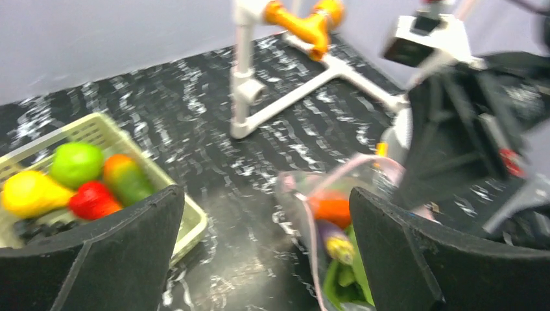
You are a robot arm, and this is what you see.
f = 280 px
The distance from the fingertips to the green fruit located at x=76, y=163 is 415 millimeters.
